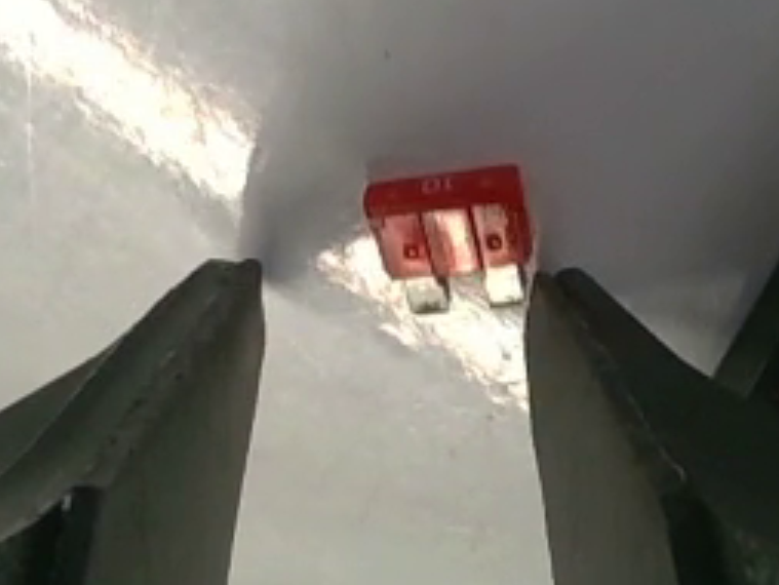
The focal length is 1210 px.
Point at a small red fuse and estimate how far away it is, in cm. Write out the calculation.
Pixel: (451, 226)
Edges: (379, 251), (532, 231)
Apparent size = √((532 − 379)² + (251 − 231)²) = 154 px
Real size ≈ 1.8 cm
Depth = focal length × real size / apparent size = 1210 × 1.8 / 154 = 14.1 cm
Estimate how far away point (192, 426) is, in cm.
10.2
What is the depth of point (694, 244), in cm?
14.7
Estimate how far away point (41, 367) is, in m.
0.166
